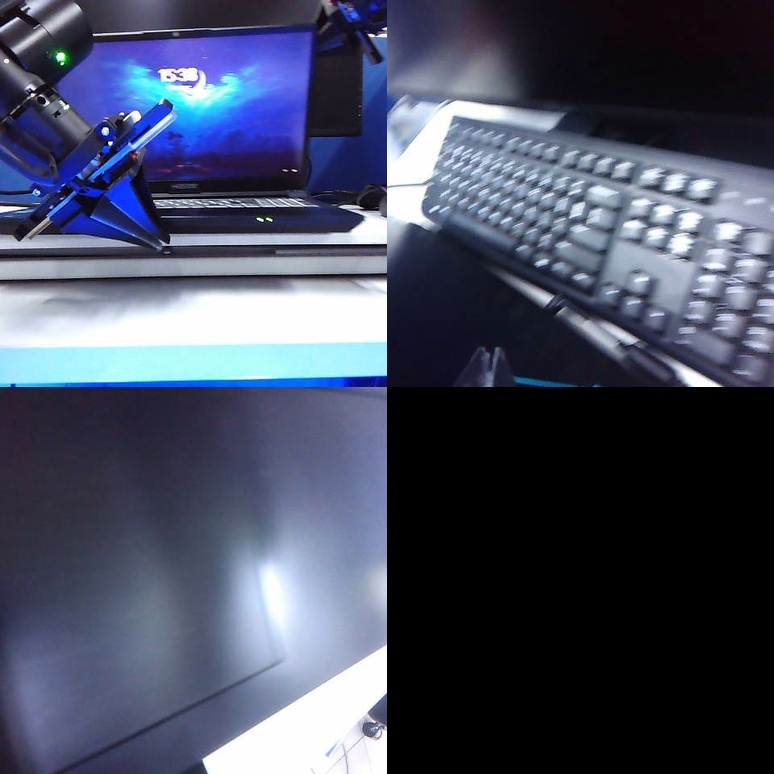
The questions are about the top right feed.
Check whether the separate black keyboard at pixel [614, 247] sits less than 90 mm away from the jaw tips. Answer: No
